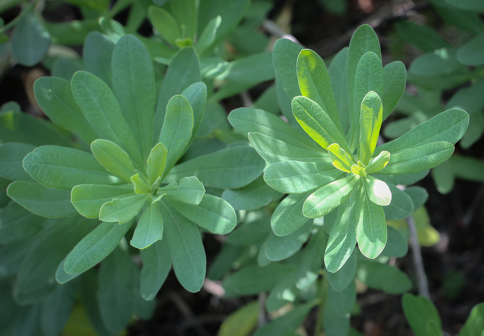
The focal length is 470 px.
> Let me know the depth of the leaf rosette seen at (343, 145). In meters, please. Number only.
0.188
> For the green leaf seen at (135, 88) and the point at (368, 118), which is farther from the camera?
green leaf seen at (135, 88)
> At what distance from the camera does the oblong leaf seen at (65, 167) appear (meters)? Number only.
0.193
> Is it the point at (44, 201) or the point at (375, 219) that's closer to the camera?
point at (375, 219)
> Compute the depth of the point at (231, 5) in camera coordinates. In meters, please. Number only.
0.258
> Give me the direct distance from the oblong leaf seen at (65, 167) to the leaf rosette seen at (343, 145). In meters, please. Number only.
0.113
